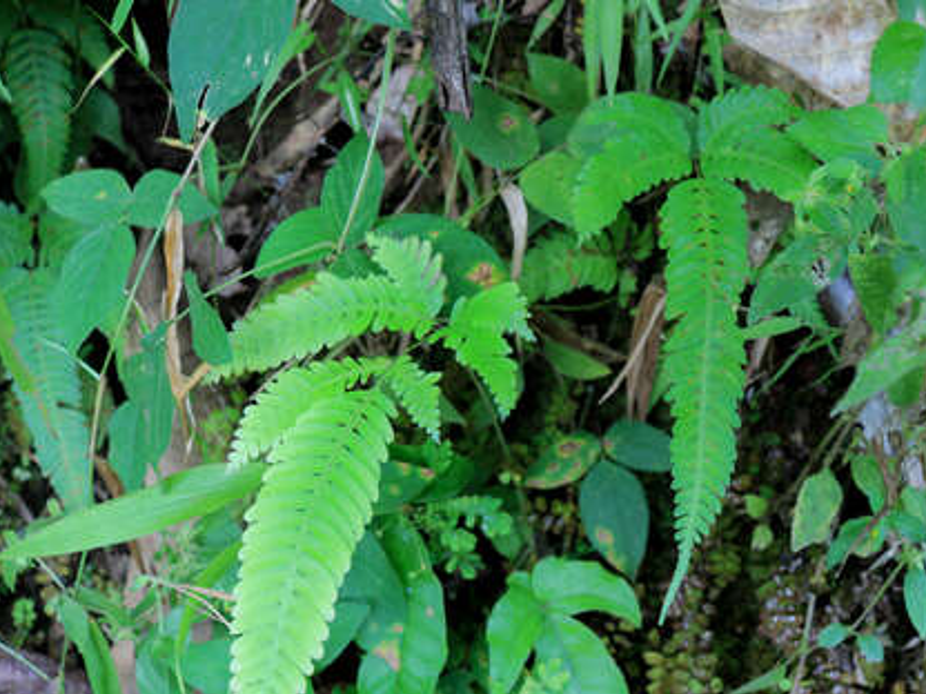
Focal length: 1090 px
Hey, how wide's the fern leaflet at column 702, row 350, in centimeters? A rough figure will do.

I'd put it at 3 cm.

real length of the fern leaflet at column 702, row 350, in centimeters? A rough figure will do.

It's about 16 cm long.

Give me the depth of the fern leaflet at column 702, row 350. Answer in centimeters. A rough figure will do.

Roughly 40 cm.

